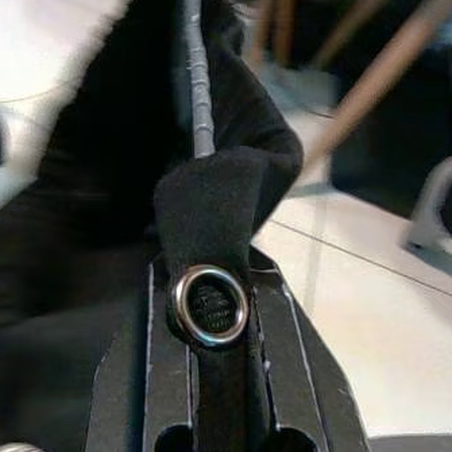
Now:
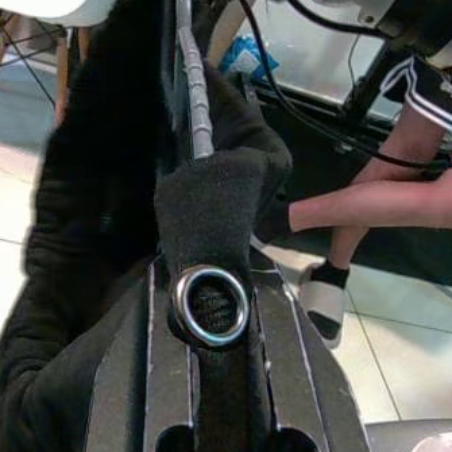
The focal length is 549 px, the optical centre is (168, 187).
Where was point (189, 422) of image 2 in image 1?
on the gripper
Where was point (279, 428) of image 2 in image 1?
on the gripper
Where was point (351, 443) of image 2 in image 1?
on the gripper
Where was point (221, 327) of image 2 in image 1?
on the gripper
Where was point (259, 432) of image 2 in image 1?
on the gripper
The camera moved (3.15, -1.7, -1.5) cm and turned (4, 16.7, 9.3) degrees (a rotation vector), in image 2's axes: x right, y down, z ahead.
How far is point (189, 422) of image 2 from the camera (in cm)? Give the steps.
Same point in image 1: it moves with the camera, so can't triangulate
Depth by eye ≈ 6.4 cm
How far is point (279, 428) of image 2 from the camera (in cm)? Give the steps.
Same point in image 1: it moves with the camera, so can't triangulate
Depth by eye ≈ 6.6 cm
